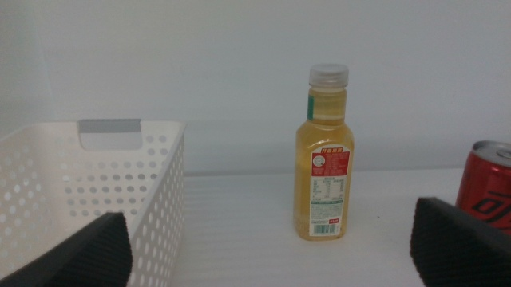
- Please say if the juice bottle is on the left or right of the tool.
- right
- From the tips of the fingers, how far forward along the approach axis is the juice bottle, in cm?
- approximately 25.5 cm
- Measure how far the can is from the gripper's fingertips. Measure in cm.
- approximately 27.1 cm
